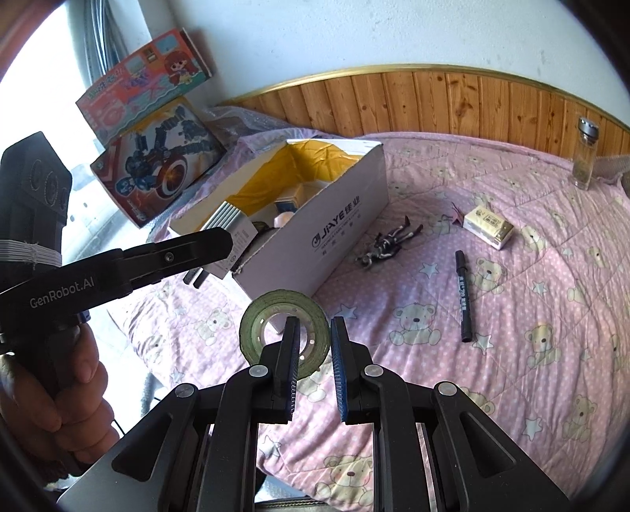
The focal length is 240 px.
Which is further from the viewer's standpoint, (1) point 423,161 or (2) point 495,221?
(1) point 423,161

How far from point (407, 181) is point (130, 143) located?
2.855 feet

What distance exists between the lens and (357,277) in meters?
0.334

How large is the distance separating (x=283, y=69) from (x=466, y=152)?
0.626m

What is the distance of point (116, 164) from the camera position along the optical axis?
57.1 cm

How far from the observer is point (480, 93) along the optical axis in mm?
407

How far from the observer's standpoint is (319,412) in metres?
0.219

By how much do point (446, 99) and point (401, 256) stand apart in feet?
1.691

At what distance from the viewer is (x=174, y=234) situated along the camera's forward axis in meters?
0.324

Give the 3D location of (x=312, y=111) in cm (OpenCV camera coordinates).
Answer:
(0.0, -50.3, 70.7)

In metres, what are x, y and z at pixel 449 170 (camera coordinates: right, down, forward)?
(0.308, -0.204, 0.457)

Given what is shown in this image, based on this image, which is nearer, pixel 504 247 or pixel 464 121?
pixel 504 247

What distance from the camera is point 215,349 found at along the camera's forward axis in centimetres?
30.9

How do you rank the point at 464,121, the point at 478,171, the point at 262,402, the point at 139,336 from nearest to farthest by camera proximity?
the point at 262,402 < the point at 139,336 < the point at 478,171 < the point at 464,121

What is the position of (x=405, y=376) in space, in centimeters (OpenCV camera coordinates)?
(9.9, 12.2, 22.2)

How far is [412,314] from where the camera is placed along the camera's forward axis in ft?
0.889

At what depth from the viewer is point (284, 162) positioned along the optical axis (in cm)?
49.2

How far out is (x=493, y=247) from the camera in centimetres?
29.6

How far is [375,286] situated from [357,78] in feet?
2.021

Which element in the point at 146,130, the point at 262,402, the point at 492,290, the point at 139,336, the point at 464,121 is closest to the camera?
the point at 262,402

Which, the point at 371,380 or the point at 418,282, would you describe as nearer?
the point at 371,380

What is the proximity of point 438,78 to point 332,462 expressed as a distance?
0.798 m

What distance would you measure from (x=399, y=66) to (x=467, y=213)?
0.462 meters
